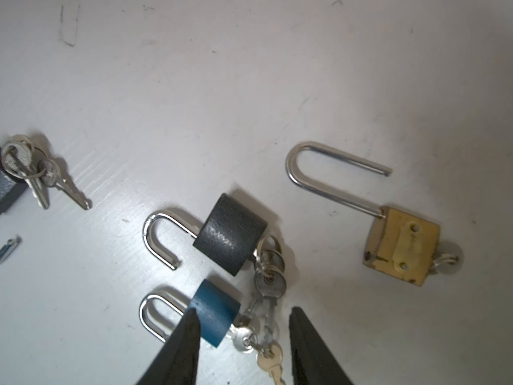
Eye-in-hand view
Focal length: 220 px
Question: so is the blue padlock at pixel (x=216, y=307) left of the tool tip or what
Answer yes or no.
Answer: Yes.

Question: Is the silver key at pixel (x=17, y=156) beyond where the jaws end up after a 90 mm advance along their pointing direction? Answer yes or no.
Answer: No.

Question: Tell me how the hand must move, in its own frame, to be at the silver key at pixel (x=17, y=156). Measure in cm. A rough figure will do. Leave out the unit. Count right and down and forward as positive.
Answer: -13, -5, 6

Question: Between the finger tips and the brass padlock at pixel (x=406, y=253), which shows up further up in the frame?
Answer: The brass padlock at pixel (x=406, y=253).

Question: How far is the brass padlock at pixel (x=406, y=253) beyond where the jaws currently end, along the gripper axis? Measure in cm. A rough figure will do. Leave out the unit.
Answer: 2

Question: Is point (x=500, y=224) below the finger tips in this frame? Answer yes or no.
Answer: No.

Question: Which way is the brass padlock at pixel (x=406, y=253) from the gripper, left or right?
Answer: right

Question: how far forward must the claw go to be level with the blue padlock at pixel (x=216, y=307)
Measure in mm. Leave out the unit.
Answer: 16

